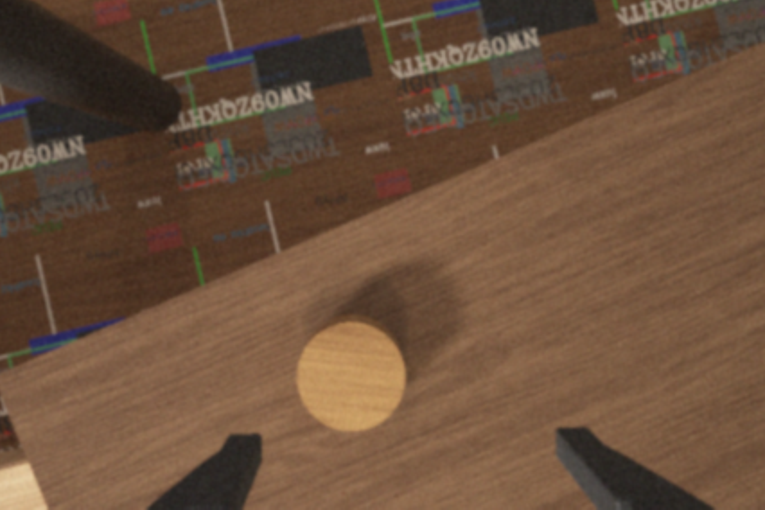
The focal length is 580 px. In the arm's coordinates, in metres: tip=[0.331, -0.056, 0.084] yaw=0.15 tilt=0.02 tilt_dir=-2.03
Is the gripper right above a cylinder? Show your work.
Cylinder: at (351, 372)
Where the gripper would land: (387, 311)
Error right in the picture ≈ -0.019 m
Error up in the picture ≈ -0.026 m
Picture right, in the arm's axes = (cos(yaw), sin(yaw)) = (cos(0.15), sin(0.15)) = (0.989, 0.149)
Picture up, in the arm's axes = (-sin(yaw), cos(yaw)) = (-0.149, 0.989)
Move = error right × picture right + error up × picture up = -0.019 × (0.989, 0.149) + (-0.026) × (-0.149, 0.989) = (-0.015, -0.029) m
Goal = tip + move = (0.331, -0.056) + (-0.015, -0.029) = (0.316, -0.085) m
Length of the move = √((-0.015)² + (-0.029)²) = 0.033 m
Lined up (within 0.02 m)? 0.033 ≥ 0.02, so no
